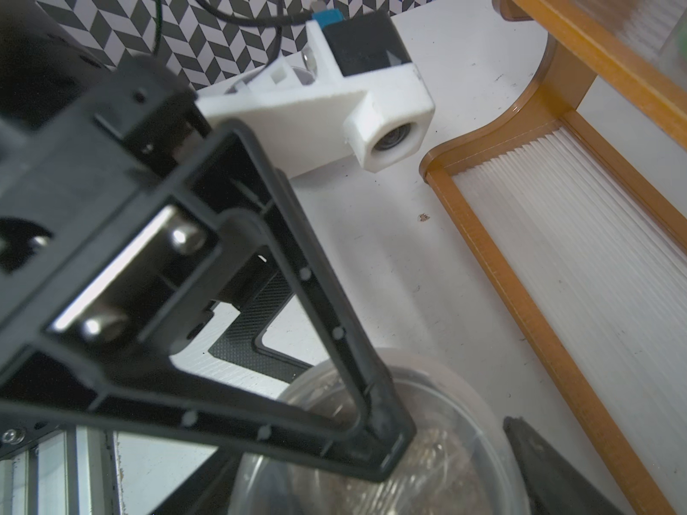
What depth would a depth sensor at the camera report for point <503, 184>?
=> Approx. 29.5 cm
What depth would a depth sensor at the camera report for point <176, 391>?
=> Approx. 6.3 cm
What depth would a depth sensor at the camera report for point <488, 135>?
=> Approx. 30.0 cm
What depth would a depth sensor at the camera report for point <358, 427>?
=> Approx. 7.1 cm
What depth would a depth sensor at the camera report for point <557, 313>?
=> Approx. 23.5 cm
